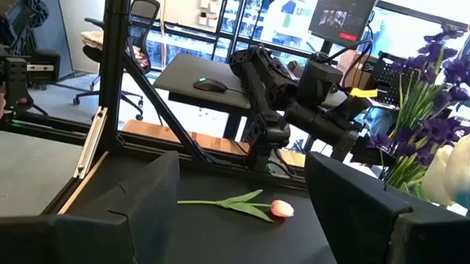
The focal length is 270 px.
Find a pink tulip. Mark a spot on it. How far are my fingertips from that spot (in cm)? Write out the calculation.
Where the fingertips would meet: at (250, 162), depth ≈ 10.9 cm
Pink tulip: at (281, 208), depth ≈ 53.4 cm
Ahead = object depth - fingertip depth = 53.4 - 10.9 = 42.5 cm
Right of the fingertips ≈ 10.5 cm
Down from the fingertips ≈ 16.3 cm
Distance = √(ahead² + right² + down²) = √(42.5² + 10.5² + 16.3²) = 46.7 cm
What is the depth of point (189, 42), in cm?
307.6
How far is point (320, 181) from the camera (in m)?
0.092
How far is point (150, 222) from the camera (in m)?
0.073
